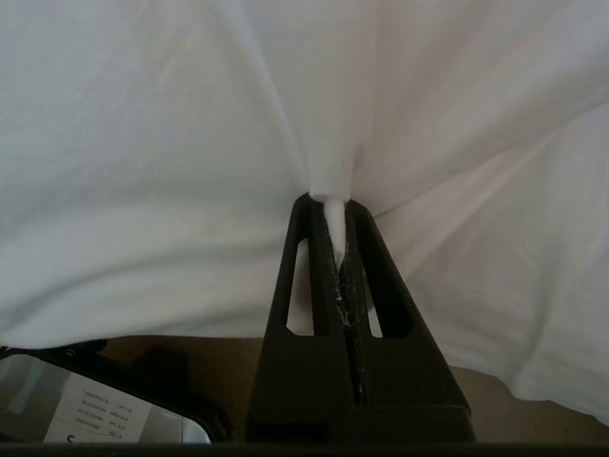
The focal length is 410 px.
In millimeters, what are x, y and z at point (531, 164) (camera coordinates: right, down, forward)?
(88, -25, 160)

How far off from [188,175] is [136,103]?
30 millimetres

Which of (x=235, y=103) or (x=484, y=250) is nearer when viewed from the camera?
(x=235, y=103)

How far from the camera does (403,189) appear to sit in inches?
5.76

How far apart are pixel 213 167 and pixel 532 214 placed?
0.411ft

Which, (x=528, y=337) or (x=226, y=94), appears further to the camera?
(x=528, y=337)

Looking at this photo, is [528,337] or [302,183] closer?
[302,183]

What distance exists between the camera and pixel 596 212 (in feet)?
0.529

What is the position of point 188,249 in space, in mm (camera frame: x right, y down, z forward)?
(-44, 8, 153)

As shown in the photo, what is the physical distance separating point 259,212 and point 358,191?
0.037m

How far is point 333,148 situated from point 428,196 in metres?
0.046

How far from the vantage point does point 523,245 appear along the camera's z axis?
166 mm

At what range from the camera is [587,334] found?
0.572 ft

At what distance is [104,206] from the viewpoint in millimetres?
153

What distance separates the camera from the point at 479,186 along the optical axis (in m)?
0.159

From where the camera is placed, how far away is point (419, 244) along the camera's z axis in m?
0.157

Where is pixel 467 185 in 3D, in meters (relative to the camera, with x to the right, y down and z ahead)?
(0.061, -0.016, 0.155)

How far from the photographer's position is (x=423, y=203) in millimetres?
154

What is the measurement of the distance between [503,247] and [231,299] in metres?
0.111

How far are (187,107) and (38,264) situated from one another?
8.5 cm

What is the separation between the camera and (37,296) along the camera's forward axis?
6.25 inches
